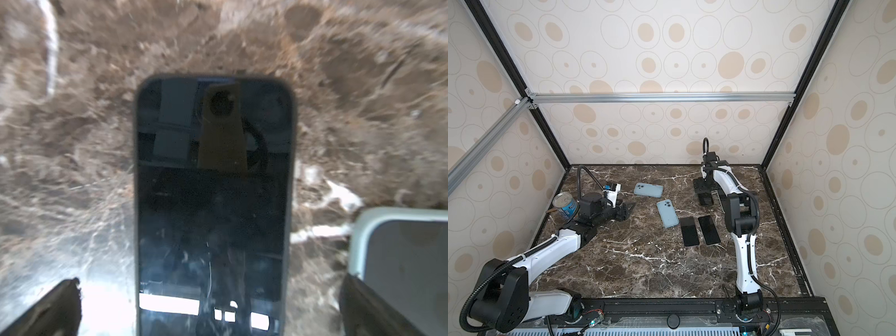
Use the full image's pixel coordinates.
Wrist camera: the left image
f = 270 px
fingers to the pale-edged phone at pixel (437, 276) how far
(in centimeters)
11.2 cm

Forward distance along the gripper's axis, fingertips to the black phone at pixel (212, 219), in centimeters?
3.9 cm

